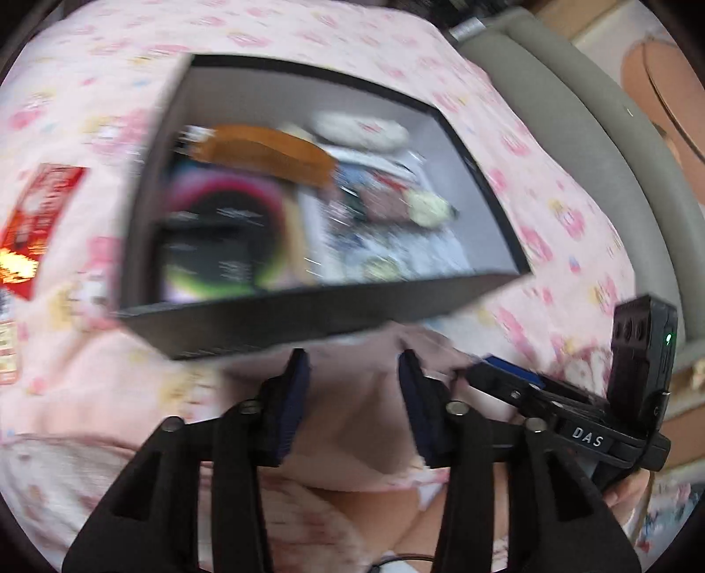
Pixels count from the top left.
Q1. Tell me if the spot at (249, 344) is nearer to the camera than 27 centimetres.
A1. yes

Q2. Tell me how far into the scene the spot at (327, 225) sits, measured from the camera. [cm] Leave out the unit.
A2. 22.0

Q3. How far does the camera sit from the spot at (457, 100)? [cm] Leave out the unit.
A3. 50.8

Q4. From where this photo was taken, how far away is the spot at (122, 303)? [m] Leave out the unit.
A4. 0.078

